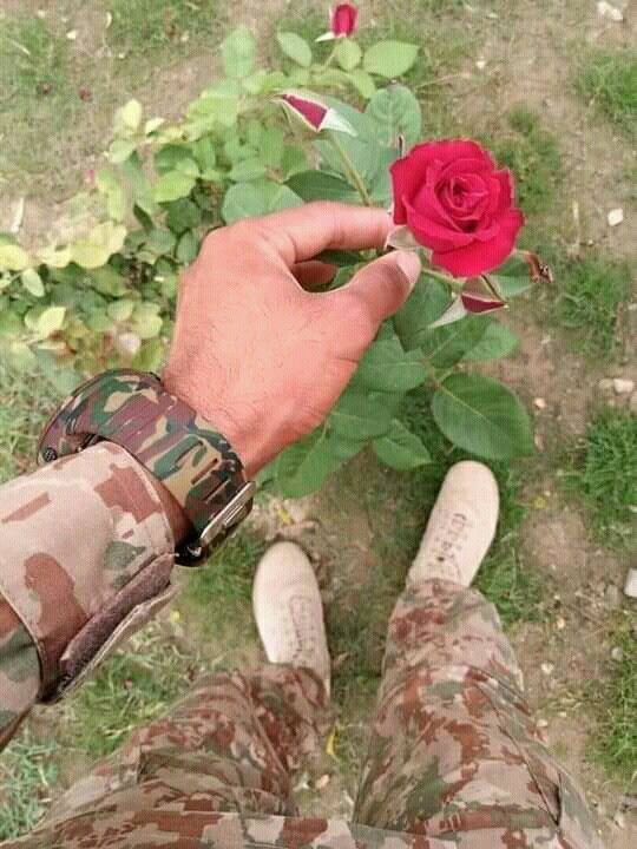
required jaw opening for the red rose at (457, 205)	6 cm
measured depth of the red rose at (457, 205)	60 cm
